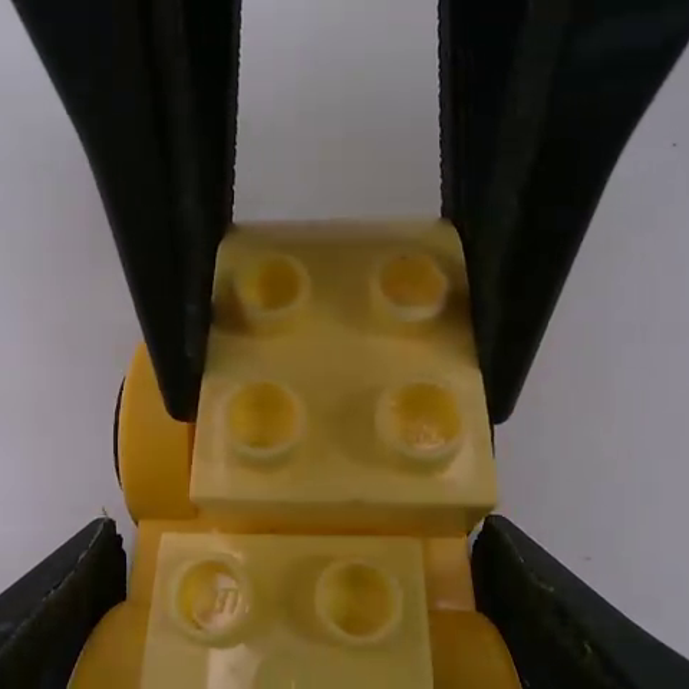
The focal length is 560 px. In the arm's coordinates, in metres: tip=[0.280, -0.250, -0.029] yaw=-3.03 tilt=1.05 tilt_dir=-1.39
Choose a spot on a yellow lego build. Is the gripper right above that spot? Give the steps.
Yellow lego build: pixel (280, 665)
Going straight down, the gripper lands at: (287, 553)
Gap right in the picture ≈ 0.003 m
Gap up in the picture ≈ -0.018 m
Picture right, in the arm's axes = (cos(yaw), sin(yaw)) = (cos(-3.03), sin(-3.03)) = (-0.994, -0.111)
Picture up, in the arm's axes = (-sin(yaw), cos(yaw)) = (0.111, -0.994)
Move = gap right × picture right + gap up × picture up = 0.003 × (-0.994, -0.111) + (-0.018) × (0.111, -0.994) = (-0.005, 0.018) m
New position = tip + move = (0.280, -0.250) + (-0.005, 0.018) = (0.275, -0.232) m
Distance to move = √((-0.005)² + 0.018²) = 0.019 m
Lined up (within 0.02 m)? 0.019 < 0.02, so yes
